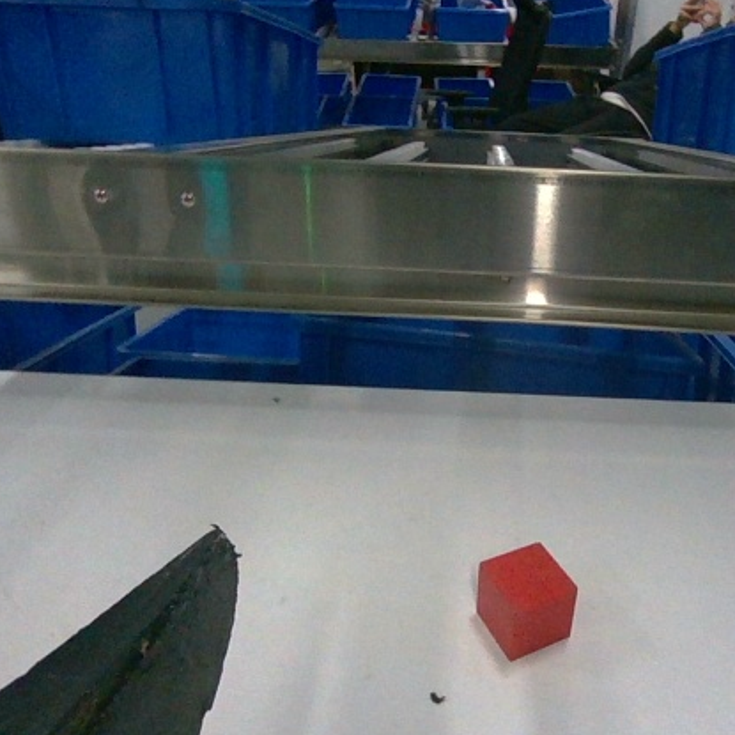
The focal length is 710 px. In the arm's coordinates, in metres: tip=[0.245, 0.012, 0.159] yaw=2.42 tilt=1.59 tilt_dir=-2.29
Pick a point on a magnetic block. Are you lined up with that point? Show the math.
Magnetic block: pixel (525, 599)
Going straight down, the gripper lands: below the image
Gap right in the image ≈ 0.021 m
Gap up in the image ≈ 0.162 m
Image right, in the arm's axes = (cos(yaw), sin(yaw)) = (cos(2.42), sin(2.42)) = (-0.751, 0.661)
Image up, in the arm's axes = (-sin(yaw), cos(yaw)) = (-0.661, -0.751)
Move = gap right * image right + gap up * image up = 0.021 * (-0.751, 0.661) + 0.162 * (-0.661, -0.751) = (-0.123, -0.108) m
Goal = tip + move = (0.245, 0.012) + (-0.123, -0.108) = (0.122, -0.096) m
Length of the move = sqrt((-0.123)^2 + (-0.108)^2) = 0.164 m
Lined up (within 0.02 m)? 0.164 >= 0.02, so no
